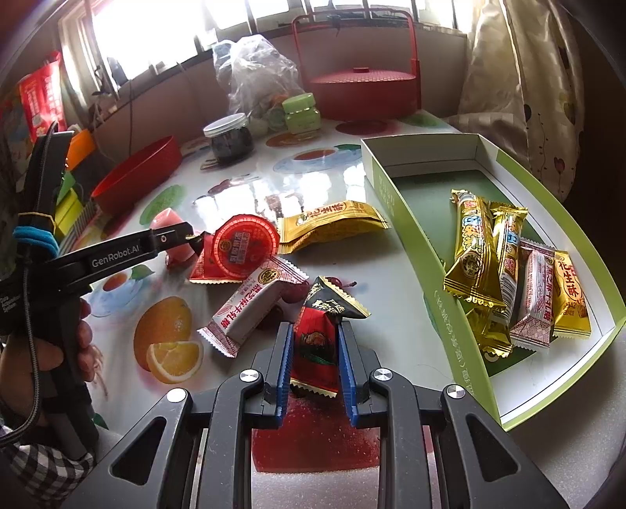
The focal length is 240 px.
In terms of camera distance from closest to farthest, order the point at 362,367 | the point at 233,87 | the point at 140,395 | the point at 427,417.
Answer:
the point at 427,417 < the point at 362,367 < the point at 140,395 < the point at 233,87

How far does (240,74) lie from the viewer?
0.305 m

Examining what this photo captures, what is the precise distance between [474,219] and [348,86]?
0.322 m

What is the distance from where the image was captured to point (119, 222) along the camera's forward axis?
30.2 cm

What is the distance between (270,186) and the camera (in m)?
0.249

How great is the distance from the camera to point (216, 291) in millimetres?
169

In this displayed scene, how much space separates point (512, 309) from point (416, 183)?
0.149 metres

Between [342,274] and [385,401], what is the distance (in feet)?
0.324

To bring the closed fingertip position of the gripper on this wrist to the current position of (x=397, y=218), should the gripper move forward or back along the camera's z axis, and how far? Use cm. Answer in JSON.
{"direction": "forward", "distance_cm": 3.2}

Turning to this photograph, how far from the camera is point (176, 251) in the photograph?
0.190 metres

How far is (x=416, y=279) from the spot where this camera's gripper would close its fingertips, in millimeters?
73

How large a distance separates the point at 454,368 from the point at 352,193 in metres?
0.169

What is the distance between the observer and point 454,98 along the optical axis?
0.471m

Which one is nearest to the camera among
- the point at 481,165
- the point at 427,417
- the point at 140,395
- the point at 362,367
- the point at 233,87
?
the point at 427,417

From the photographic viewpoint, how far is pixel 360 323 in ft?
0.441

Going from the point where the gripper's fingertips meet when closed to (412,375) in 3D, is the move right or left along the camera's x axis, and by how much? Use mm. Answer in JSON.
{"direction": "right", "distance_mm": 51}

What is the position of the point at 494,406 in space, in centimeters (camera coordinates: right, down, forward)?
(7.1, 5.4, 6.1)

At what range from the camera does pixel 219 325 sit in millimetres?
132

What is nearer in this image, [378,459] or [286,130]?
[378,459]

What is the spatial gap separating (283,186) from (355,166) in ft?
0.269

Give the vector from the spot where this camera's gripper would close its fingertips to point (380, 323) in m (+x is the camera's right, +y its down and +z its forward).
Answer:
(0.038, -0.003, 0.003)

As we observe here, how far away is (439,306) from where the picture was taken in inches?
4.52

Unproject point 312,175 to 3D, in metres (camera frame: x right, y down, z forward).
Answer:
(0.000, -0.097, 0.247)

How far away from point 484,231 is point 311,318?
0.109 metres

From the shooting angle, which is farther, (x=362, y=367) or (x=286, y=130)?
(x=286, y=130)

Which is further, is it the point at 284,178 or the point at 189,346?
the point at 284,178

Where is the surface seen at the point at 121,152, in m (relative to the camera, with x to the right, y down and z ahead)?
(-0.562, -0.335, 0.478)
